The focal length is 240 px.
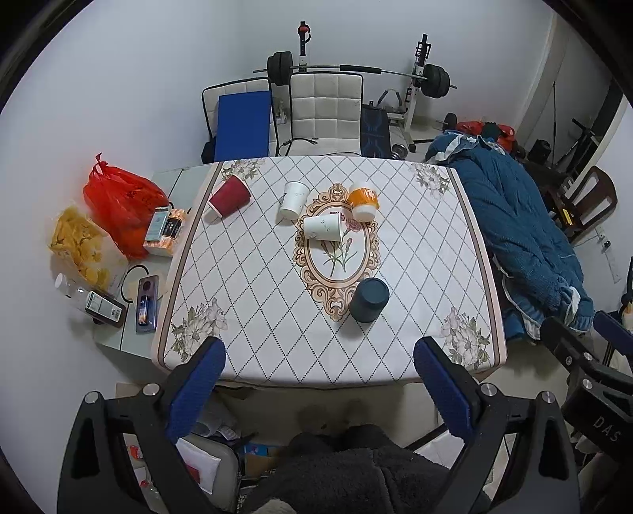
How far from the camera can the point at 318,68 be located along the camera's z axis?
1.58 meters

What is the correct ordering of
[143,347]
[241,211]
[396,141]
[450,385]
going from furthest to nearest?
[396,141], [241,211], [143,347], [450,385]

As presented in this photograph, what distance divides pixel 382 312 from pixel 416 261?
6.72 inches

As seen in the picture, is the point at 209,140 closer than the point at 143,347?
No

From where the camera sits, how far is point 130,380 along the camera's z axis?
0.64 metres

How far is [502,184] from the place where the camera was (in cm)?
126.0

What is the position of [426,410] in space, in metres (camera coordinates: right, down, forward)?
(0.566, 0.739, 1.027)

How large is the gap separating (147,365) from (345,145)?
1.44 meters

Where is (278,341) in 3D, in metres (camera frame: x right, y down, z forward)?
(-0.086, 0.158, 0.512)

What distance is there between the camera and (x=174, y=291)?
22.24 inches

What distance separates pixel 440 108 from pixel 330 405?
285.1 cm

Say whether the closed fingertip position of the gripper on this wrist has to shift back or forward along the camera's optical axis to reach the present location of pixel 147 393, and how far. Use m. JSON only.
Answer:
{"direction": "back", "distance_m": 0.066}

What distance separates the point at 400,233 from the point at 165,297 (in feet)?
2.17

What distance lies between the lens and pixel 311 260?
0.60 m

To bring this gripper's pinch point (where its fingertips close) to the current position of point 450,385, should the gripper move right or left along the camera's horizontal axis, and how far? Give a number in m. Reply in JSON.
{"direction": "right", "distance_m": 0.050}

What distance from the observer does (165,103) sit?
72.6 cm

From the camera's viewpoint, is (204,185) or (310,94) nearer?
(204,185)

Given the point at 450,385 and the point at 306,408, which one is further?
the point at 306,408

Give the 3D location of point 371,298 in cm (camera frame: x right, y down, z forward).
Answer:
(9.9, 5.4, 44.5)

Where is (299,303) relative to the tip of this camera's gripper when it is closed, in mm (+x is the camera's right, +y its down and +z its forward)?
(-42, 43, 422)

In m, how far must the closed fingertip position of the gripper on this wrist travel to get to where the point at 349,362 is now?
0.40

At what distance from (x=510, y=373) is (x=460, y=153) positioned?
5.161ft

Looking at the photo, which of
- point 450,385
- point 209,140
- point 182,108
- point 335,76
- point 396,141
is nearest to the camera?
point 450,385

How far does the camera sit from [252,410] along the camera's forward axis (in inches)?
41.04

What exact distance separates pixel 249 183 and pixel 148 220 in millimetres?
348

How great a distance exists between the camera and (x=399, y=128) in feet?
6.96

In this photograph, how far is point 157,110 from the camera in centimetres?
69.8
